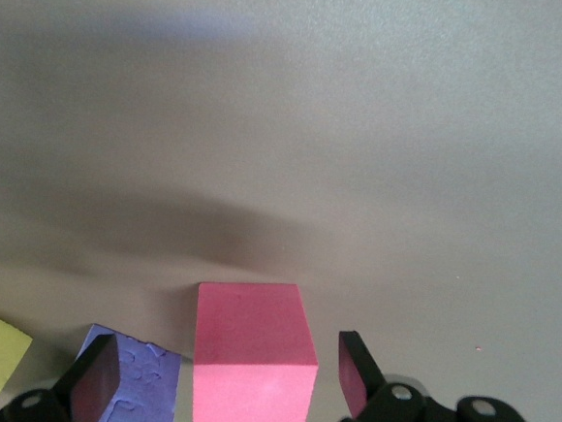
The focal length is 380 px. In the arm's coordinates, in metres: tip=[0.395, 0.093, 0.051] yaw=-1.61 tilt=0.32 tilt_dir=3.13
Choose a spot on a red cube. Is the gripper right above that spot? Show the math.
Red cube: pixel (255, 348)
Where the gripper would land: (233, 261)
Gap right in the picture ≈ 0.011 m
Gap up in the picture ≈ -0.018 m
Picture right, in the arm's axes = (cos(yaw), sin(yaw)) = (cos(-1.61), sin(-1.61)) = (-0.039, -0.999)
Picture up, in the arm's axes = (-sin(yaw), cos(yaw)) = (0.999, -0.039)
Move = gap right · picture right + gap up · picture up = 0.011 · (-0.039, -0.999) + (-0.018) · (0.999, -0.039) = (-0.018, -0.010) m
Goal = tip + move = (0.395, 0.093) + (-0.018, -0.010) = (0.377, 0.083) m
Length of the move = √((-0.018)² + (-0.010)²) = 0.021 m
Lined up (within 0.02 m)? 0.021 ≥ 0.02, so no
